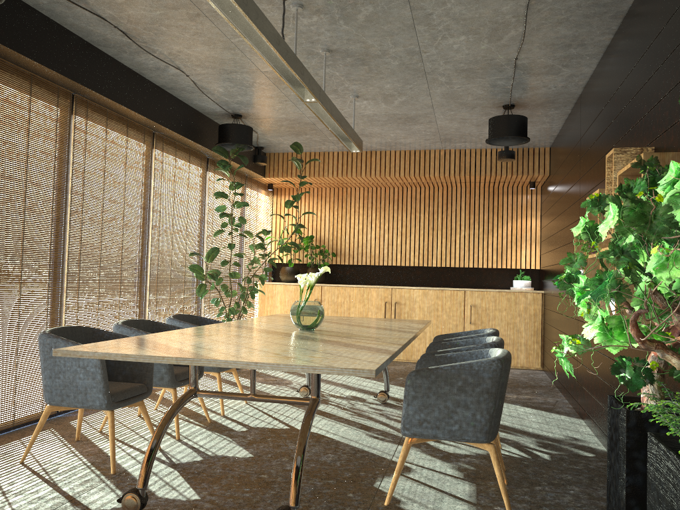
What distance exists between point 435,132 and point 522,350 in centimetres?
384

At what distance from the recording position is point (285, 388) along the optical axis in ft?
23.9

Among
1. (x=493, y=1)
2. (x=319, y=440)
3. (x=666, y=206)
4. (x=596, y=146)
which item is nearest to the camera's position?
(x=666, y=206)

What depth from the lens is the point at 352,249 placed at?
1086cm

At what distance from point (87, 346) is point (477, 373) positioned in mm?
2284

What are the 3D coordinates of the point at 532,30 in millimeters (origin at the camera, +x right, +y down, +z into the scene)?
(1609, -1881, 4929)

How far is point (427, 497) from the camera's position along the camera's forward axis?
12.3 ft

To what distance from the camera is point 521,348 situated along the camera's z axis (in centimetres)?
955

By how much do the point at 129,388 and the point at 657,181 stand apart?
12.4 feet

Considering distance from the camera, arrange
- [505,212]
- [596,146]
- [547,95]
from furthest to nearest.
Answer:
[505,212] → [547,95] → [596,146]

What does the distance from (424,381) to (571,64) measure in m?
3.77

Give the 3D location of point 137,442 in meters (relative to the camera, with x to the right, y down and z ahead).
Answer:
(-1.64, 1.51, 4.75)

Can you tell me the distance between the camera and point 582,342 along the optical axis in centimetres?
247

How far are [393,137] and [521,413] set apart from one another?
4.39 m

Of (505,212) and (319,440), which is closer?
(319,440)

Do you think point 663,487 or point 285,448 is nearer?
point 663,487

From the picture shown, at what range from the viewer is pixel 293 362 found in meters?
3.05

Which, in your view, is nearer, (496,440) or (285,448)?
(496,440)

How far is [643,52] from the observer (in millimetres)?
4066

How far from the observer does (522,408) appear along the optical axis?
6515 millimetres

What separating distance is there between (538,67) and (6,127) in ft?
15.9

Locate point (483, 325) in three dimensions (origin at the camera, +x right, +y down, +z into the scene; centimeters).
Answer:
(236, 116, 970)

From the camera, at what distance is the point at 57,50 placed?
16.6ft
